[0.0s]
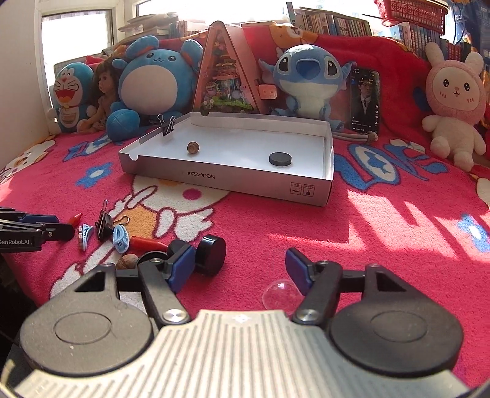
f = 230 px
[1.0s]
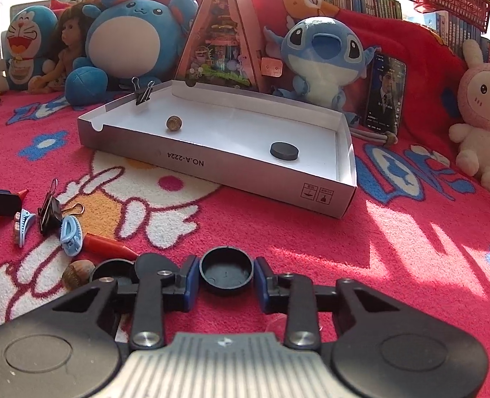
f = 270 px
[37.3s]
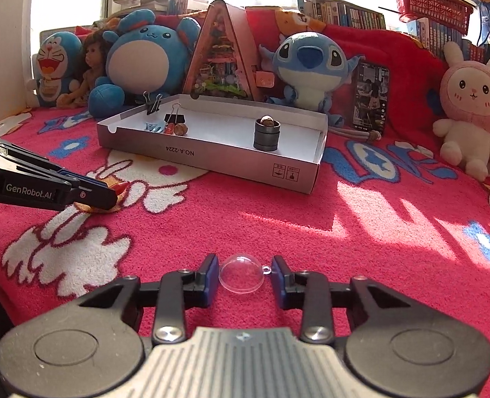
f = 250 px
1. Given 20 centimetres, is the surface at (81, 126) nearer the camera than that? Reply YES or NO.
NO.
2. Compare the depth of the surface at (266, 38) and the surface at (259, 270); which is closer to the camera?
The surface at (259, 270).
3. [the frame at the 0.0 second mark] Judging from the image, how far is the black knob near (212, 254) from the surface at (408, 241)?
19.5 centimetres.
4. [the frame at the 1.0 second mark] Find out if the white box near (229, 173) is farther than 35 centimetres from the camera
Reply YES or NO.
NO.
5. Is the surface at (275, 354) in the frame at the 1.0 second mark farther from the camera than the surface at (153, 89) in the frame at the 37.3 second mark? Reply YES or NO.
NO.
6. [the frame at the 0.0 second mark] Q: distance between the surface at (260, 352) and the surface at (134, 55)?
62.3 centimetres.
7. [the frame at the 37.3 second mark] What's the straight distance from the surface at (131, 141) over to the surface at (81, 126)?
21.1 centimetres.
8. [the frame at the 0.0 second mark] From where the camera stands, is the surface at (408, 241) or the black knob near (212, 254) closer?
The black knob near (212, 254).
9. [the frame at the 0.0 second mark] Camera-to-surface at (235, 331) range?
5.1 centimetres.
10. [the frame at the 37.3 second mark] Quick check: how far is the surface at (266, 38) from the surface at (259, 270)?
53.9 centimetres.
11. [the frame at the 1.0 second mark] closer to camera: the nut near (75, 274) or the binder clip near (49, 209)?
The nut.
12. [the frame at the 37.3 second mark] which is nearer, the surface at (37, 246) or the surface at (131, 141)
The surface at (37, 246).
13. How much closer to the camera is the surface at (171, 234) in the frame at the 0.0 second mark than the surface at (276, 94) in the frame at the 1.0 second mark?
21.2 centimetres.
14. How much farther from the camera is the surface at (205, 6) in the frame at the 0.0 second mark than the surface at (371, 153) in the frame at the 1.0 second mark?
28.6 centimetres.
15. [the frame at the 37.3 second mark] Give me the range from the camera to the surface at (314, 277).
9.2 centimetres.
